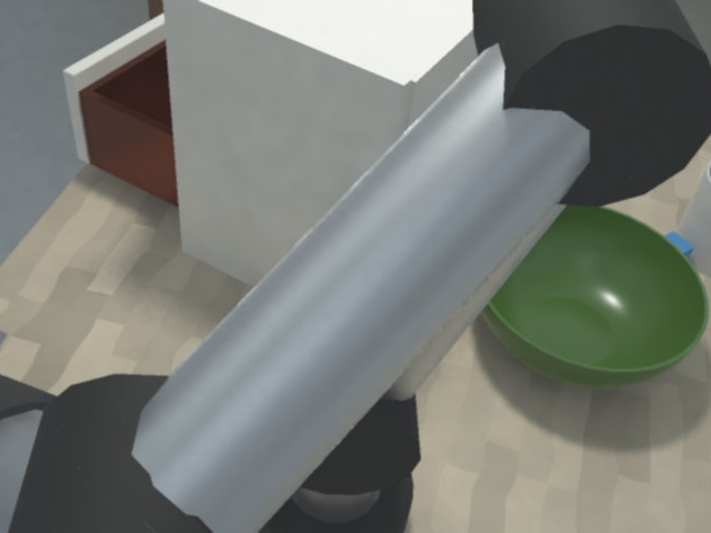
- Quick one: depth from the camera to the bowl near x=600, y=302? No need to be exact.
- 73 cm
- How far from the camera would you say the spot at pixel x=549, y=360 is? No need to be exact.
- 61 cm
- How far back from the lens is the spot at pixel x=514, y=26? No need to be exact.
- 31 cm
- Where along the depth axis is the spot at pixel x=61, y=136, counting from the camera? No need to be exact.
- 231 cm
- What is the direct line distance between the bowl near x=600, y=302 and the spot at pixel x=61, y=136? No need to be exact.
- 191 cm
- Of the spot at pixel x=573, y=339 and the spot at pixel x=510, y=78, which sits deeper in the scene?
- the spot at pixel x=573, y=339
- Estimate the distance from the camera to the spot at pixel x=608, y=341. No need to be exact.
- 71 cm
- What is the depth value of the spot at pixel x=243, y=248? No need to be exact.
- 69 cm
